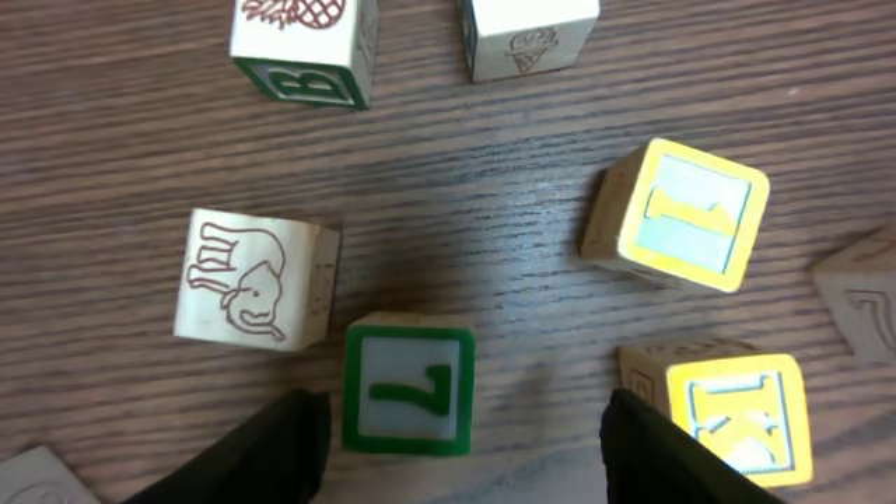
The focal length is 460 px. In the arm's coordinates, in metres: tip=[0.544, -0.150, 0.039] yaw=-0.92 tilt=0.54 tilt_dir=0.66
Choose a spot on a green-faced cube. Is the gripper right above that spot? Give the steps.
Green-faced cube: at (408, 384)
Spot straight below the gripper: (445, 405)
Error right in the image ≈ -0.008 m
Error up in the image ≈ 0.005 m
Image right, in the arm's axes = (cos(yaw), sin(yaw)) = (cos(-0.92), sin(-0.92)) = (0.606, -0.796)
Image up, in the arm's axes = (-sin(yaw), cos(yaw)) = (0.796, 0.606)
Move = error right × image right + error up × image up = -0.008 × (0.606, -0.796) + 0.005 × (0.796, 0.606) = (-0.001, 0.009) m
New position = tip + move = (0.544, -0.150) + (-0.001, 0.009) = (0.543, -0.141) m
Distance to move = √((-0.001)² + 0.009²) = 0.009 m
Lined up (within 0.02 m)? 0.009 < 0.02, so yes
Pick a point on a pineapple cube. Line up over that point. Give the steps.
Pineapple cube: at (304, 51)
Spot straight below the gripper: (445, 405)
Error right in the image ≈ -0.035 m
Error up in the image ≈ 0.083 m
Image right, in the arm's axes = (cos(yaw), sin(yaw)) = (cos(-0.92), sin(-0.92)) = (0.606, -0.796)
Image up, in the arm's axes = (-sin(yaw), cos(yaw)) = (0.796, 0.606)
Move = error right × image right + error up × image up = -0.035 × (0.606, -0.796) + 0.083 × (0.796, 0.606) = (0.045, 0.078) m
New position = tip + move = (0.544, -0.150) + (0.045, 0.078) = (0.589, -0.072) m
Distance to move = √(0.045² + 0.078²) = 0.090 m
Lined up to begin with (within 0.02 m)? 0.090 ≥ 0.02, so no
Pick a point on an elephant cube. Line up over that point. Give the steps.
Elephant cube: at (252, 275)
Spot straight below the gripper: (445, 405)
Error right in the image ≈ -0.045 m
Error up in the image ≈ 0.029 m
Image right, in the arm's axes = (cos(yaw), sin(yaw)) = (cos(-0.92), sin(-0.92)) = (0.606, -0.796)
Image up, in the arm's axes = (-sin(yaw), cos(yaw)) = (0.796, 0.606)
Move = error right × image right + error up × image up = -0.045 × (0.606, -0.796) + 0.029 × (0.796, 0.606) = (-0.004, 0.053) m
New position = tip + move = (0.544, -0.150) + (-0.004, 0.053) = (0.540, -0.097) m
Distance to move = √((-0.004)² + 0.053²) = 0.053 m
Lined up to begin with (within 0.02 m)? 0.053 ≥ 0.02, so no
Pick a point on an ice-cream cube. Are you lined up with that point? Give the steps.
Ice-cream cube: at (528, 34)
Spot straight below the gripper: (445, 405)
Error right in the image ≈ 0.020 m
Error up in the image ≈ 0.089 m
Image right, in the arm's axes = (cos(yaw), sin(yaw)) = (cos(-0.92), sin(-0.92)) = (0.606, -0.796)
Image up, in the arm's axes = (-sin(yaw), cos(yaw)) = (0.796, 0.606)
Move = error right × image right + error up × image up = 0.020 × (0.606, -0.796) + 0.089 × (0.796, 0.606) = (0.083, 0.038) m
New position = tip + move = (0.544, -0.150) + (0.083, 0.038) = (0.627, -0.112) m
Distance to move = √(0.083² + 0.038²) = 0.091 m
Lined up (within 0.02 m)? 0.091 ≥ 0.02, so no
